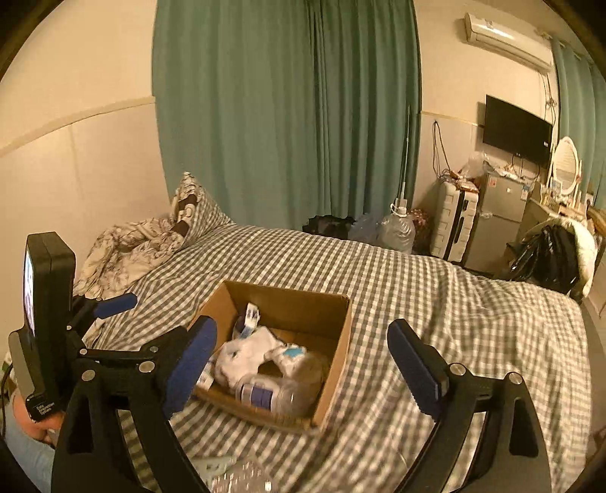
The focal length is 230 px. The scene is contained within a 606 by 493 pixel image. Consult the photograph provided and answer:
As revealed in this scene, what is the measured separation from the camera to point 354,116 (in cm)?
182.5

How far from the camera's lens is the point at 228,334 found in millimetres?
401

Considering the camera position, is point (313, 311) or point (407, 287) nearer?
point (313, 311)

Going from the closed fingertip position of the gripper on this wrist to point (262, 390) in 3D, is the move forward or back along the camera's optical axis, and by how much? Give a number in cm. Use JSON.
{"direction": "forward", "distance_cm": 13.7}

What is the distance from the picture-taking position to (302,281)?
50.5 cm

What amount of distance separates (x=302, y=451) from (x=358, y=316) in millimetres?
258

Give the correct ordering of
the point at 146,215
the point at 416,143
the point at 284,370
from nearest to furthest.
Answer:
the point at 284,370 → the point at 146,215 → the point at 416,143

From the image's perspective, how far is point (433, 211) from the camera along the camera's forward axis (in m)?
1.872

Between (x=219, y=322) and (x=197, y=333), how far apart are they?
0.320 m

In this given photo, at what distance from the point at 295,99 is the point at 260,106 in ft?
1.618

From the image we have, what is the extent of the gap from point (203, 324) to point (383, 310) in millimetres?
384

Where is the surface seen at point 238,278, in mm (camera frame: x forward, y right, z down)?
(536, -152, 57)

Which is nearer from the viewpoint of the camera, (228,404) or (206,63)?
(228,404)

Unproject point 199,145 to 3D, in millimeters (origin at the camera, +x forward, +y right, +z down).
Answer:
(908, -469, -496)

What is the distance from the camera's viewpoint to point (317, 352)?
0.341 meters

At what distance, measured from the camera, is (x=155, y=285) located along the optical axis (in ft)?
1.490

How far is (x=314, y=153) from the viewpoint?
2.069m

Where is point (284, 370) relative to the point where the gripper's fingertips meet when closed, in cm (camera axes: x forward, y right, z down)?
(16.9, -2.7, 12.6)

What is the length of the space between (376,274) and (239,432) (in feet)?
1.354

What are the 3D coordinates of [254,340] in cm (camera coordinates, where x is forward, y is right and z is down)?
(34.7, -7.6, 13.6)

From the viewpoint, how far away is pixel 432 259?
21.39 inches

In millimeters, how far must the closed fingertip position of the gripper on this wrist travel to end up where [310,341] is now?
284

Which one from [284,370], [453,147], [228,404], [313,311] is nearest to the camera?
[228,404]

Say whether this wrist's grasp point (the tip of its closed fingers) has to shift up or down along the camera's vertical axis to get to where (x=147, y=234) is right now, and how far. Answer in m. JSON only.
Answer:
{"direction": "up", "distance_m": 0.092}

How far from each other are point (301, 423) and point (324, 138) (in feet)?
7.180

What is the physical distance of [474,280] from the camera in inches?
18.30

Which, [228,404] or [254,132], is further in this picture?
[254,132]
